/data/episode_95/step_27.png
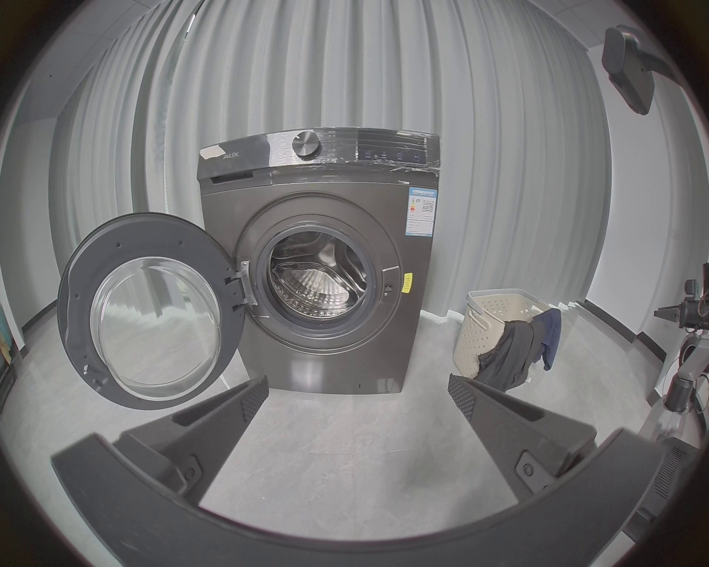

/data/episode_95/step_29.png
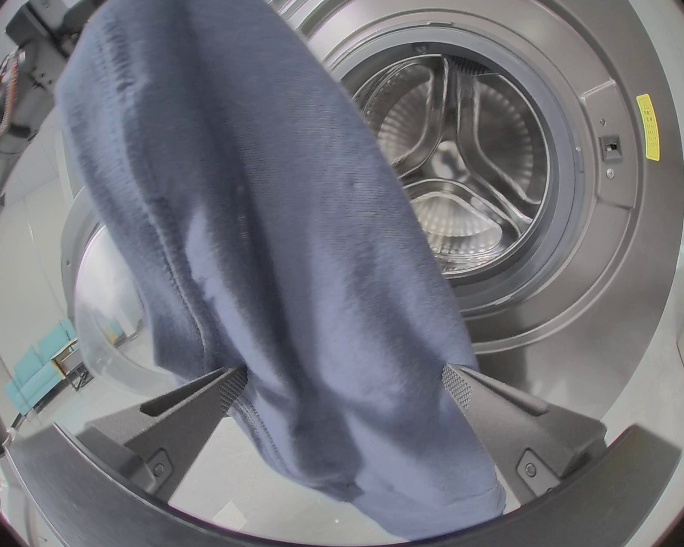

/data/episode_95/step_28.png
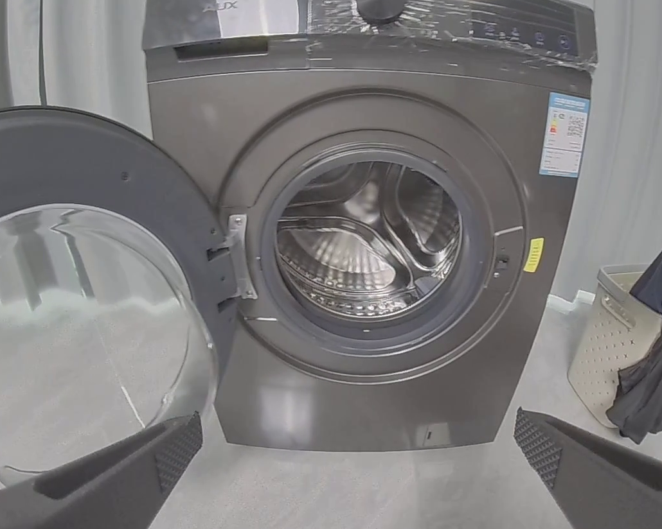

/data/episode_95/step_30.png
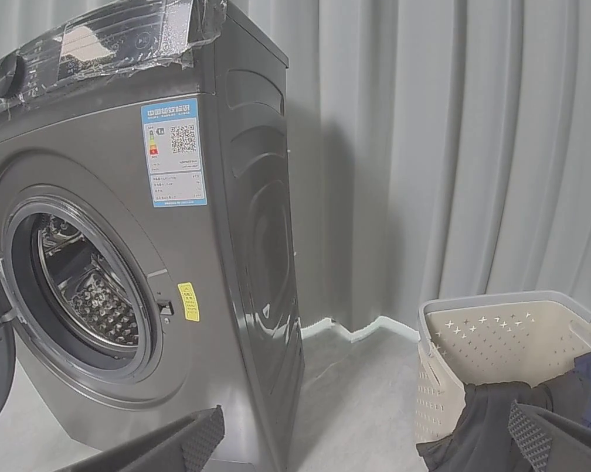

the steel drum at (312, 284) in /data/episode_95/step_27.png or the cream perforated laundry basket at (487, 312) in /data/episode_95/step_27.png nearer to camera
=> cream perforated laundry basket
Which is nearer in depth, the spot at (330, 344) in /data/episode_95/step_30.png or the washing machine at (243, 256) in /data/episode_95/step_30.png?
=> washing machine at (243, 256) in /data/episode_95/step_30.png
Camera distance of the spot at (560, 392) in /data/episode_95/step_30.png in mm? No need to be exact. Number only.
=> 298
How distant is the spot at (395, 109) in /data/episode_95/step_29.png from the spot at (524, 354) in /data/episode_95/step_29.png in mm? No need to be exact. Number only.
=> 510
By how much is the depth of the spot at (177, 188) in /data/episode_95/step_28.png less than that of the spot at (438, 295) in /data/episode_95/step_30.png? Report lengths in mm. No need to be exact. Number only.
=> 634
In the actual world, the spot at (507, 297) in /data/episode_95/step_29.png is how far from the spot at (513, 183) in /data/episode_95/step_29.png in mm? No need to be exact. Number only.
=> 314
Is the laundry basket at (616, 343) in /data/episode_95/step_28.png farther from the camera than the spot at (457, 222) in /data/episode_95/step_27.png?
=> no
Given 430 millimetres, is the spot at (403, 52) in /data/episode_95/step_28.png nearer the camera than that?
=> yes
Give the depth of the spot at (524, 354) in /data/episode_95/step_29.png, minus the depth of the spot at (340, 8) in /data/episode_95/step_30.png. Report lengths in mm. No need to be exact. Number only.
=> -497
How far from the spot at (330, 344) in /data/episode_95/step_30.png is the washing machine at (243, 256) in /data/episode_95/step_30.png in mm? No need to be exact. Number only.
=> 696
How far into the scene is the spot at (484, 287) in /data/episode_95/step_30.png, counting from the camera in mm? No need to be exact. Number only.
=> 861
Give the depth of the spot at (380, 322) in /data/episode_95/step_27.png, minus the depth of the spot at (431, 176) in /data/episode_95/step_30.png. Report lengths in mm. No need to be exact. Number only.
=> -261
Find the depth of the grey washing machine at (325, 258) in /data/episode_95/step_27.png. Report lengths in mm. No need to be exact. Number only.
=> 754
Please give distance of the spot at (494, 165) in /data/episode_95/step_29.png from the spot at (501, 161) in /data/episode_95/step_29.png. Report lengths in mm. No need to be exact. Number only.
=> 19
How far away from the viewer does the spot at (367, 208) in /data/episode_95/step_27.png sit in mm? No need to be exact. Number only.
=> 405
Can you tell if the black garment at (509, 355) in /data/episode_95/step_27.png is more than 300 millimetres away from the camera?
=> yes
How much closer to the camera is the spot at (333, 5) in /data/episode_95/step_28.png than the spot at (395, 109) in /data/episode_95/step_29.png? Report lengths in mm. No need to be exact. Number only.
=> 67
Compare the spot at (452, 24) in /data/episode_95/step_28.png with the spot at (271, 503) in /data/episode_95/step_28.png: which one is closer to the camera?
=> spot at (452, 24) in /data/episode_95/step_28.png
